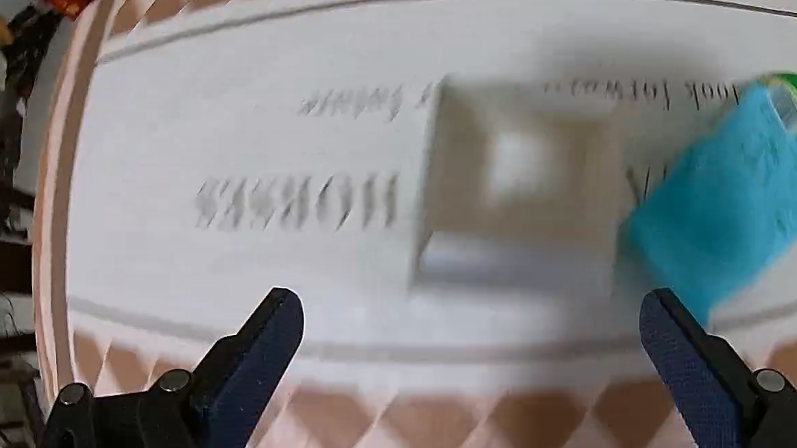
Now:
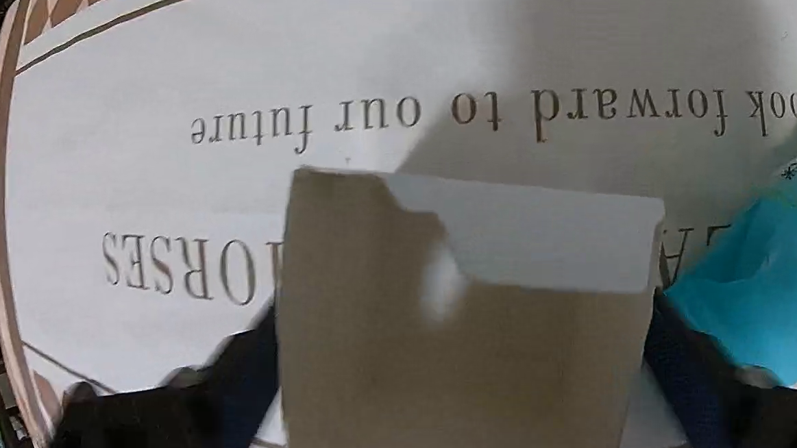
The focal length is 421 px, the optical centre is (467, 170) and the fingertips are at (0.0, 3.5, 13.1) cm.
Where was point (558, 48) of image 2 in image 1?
[559, 58]
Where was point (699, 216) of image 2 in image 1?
[654, 159]
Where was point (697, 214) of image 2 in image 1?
[652, 157]
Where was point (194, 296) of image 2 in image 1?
[288, 230]
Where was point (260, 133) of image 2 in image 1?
[358, 109]
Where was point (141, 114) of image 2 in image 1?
[248, 94]
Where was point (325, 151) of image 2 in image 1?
[406, 120]
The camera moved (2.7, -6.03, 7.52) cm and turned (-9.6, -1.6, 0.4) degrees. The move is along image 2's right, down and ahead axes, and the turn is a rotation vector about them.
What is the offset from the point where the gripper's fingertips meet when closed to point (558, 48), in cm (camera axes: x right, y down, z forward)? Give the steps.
In image 1: (559, 58)
Lens distortion: small
With the camera's turn undone = (559, 58) rotated by (9.6, 1.6, -0.4) degrees = (576, -24)
Parallax in y = -24 - 48 = -72 px
Pixels from centre = -24 - 170 = -194 px
Depth = (focal length * move down - pixels from centre * move ahead) / parallax = (421 * (-6.03) - (-194) * 7.52) / (-72) = (-2538.63 - (-1458.88)) / (-72) = -1079.75 / (-72) = 15.0 cm
Right of the camera: about 3.4 cm
Down from the camera: about -4.6 cm
Offset = (right, down, depth) - fingertips = (3.4, -4.6, 15.0) - (0.0, 3.5, 13.1) = (3.4, -8.1, 1.9) cm
Between the fingers? no
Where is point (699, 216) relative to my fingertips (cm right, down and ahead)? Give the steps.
In image 1: (654, 159)
Lens distortion: noticeable, but triangulation still works here
With the camera's turn undone = (654, 159) rotated by (9.6, 1.6, -0.4) degrees = (672, 85)
Parallax in y = 85 - 216 = -131 px
Pixels from centre = 85 - 170 = -85 px
Depth = (focal length * move down - pixels from centre * move ahead) / parallax = (421 * (-6.03) - (-85) * 7.52) / (-131) = (-2538.63 - (-639.2)) / (-131) = -1899.43 / (-131) = 14.5 cm
Right of the camera: about 9.0 cm
Down from the camera: about 1.8 cm
Offset = (right, down, depth) - fingertips = (9.0, 1.8, 14.5) - (0.0, 3.5, 13.1) = (9.0, -1.7, 1.4) cm
Between the fingers? no
